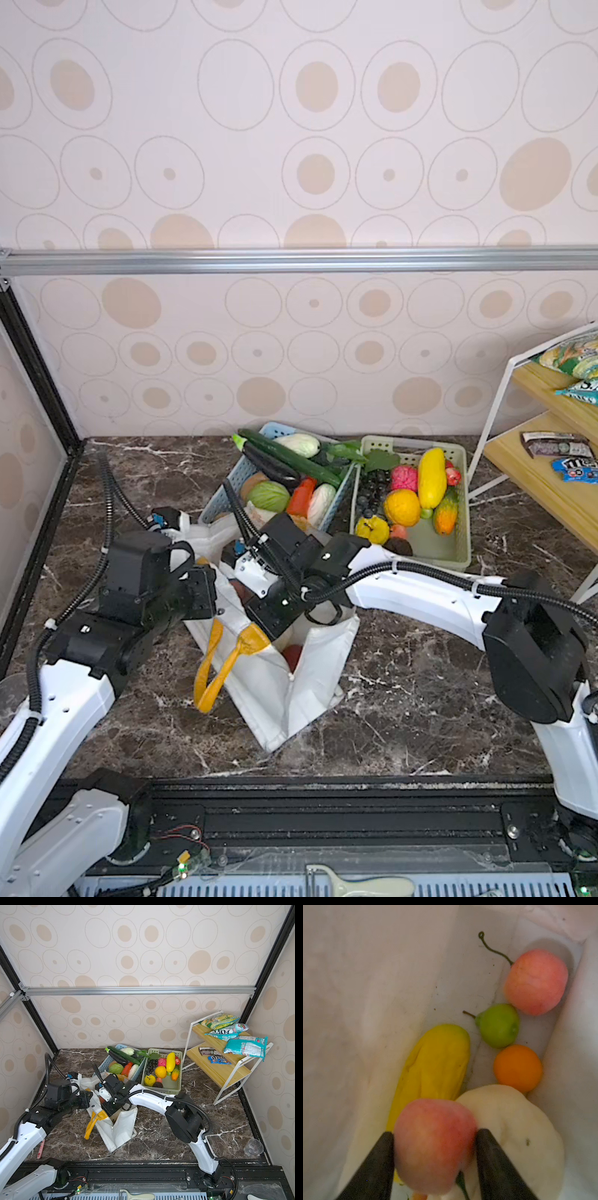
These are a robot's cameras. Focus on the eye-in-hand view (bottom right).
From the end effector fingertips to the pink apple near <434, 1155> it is 1.8 centimetres.
